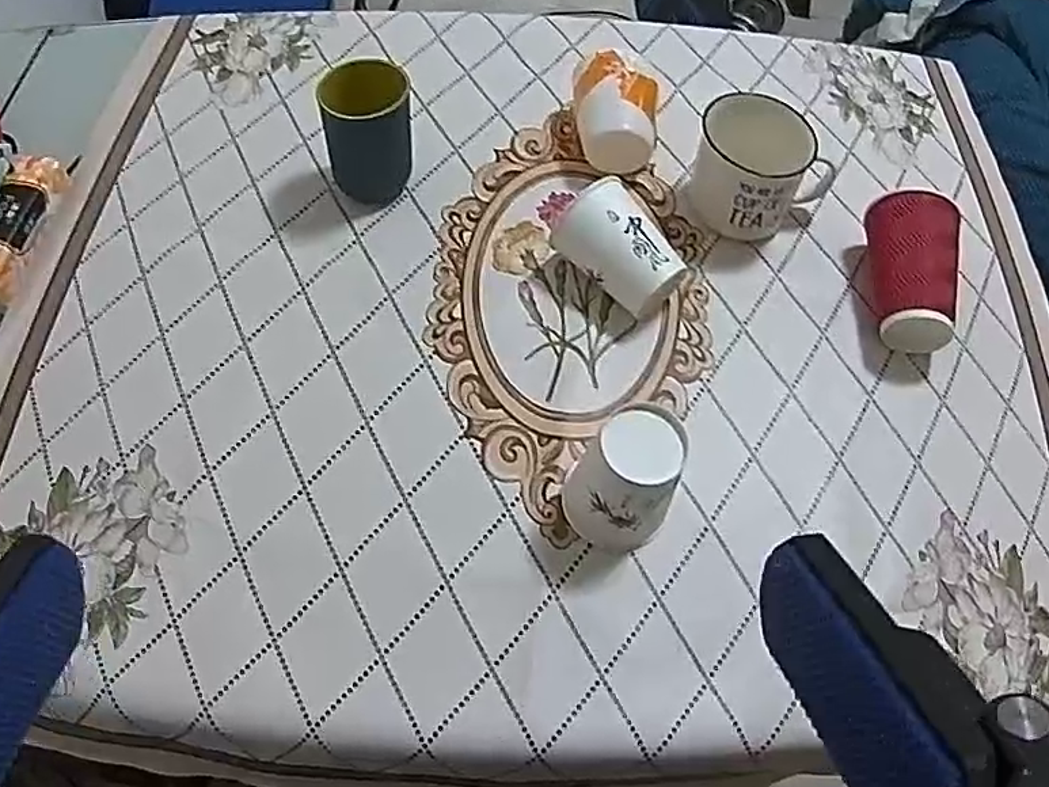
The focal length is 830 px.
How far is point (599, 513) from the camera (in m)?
0.48
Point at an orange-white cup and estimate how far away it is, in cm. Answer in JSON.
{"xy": [612, 107], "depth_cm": 64.9}
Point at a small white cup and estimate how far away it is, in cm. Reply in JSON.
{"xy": [623, 475], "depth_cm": 44.5}
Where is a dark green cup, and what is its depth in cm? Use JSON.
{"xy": [361, 132], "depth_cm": 60.8}
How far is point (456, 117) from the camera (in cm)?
73.9
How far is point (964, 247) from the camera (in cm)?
63.3
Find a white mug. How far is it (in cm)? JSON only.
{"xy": [752, 166], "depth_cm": 58.2}
